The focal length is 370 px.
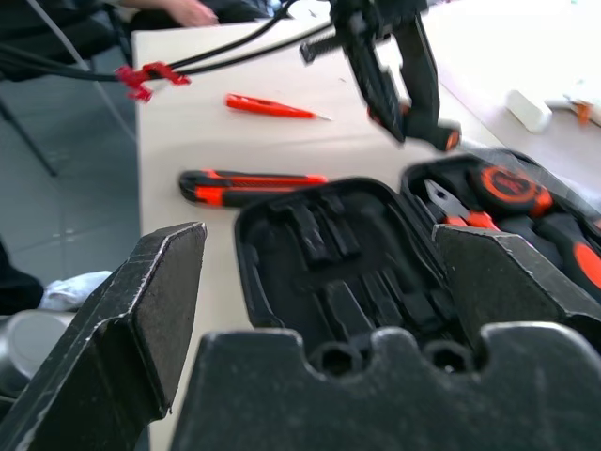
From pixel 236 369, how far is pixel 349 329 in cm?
20.3

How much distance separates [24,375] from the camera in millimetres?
310

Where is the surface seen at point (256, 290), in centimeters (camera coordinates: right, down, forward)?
(-2.7, 4.5, 24.8)

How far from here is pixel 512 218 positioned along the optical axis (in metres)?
0.30

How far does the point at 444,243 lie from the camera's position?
0.10 meters

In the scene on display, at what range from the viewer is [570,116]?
0.40 meters

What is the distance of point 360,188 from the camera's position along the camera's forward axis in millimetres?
315

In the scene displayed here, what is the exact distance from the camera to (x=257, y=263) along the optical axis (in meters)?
0.27

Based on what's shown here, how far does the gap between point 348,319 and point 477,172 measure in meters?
0.18

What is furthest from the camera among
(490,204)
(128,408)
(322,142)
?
(322,142)

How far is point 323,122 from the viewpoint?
0.39 m

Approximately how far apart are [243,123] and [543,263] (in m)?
0.36

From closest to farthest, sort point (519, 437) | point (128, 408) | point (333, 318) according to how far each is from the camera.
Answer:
point (519, 437) < point (128, 408) < point (333, 318)

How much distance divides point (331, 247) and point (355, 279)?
0.110ft

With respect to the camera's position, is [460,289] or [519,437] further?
[460,289]

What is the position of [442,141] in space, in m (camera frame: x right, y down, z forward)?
(0.110, -0.062, 0.280)

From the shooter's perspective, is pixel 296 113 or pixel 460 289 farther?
pixel 296 113

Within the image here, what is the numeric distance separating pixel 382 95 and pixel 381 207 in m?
0.09

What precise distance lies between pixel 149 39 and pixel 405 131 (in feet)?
1.38

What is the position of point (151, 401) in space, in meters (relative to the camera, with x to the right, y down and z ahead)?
(-0.026, 0.032, 0.066)

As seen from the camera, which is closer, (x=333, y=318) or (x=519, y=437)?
(x=519, y=437)

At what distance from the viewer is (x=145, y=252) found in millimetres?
70

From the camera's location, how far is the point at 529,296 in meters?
0.06
